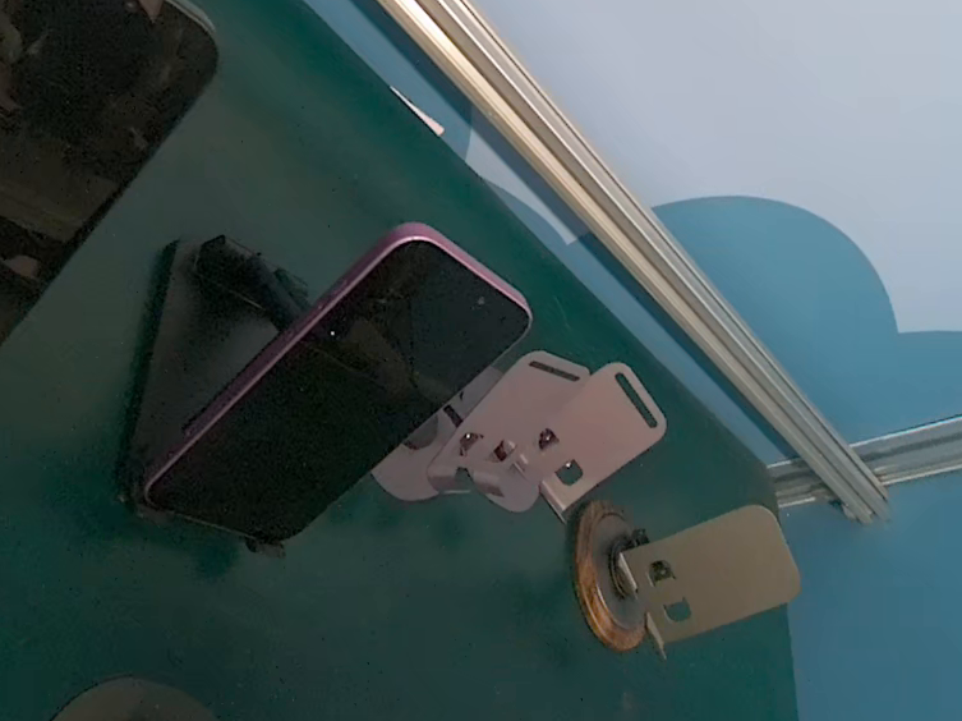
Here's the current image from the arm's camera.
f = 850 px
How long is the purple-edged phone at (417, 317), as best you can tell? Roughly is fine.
14 cm
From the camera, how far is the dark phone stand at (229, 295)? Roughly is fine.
38 cm
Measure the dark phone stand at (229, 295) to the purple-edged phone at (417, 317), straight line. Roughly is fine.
13 cm
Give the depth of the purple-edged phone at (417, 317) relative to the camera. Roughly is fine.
29 cm
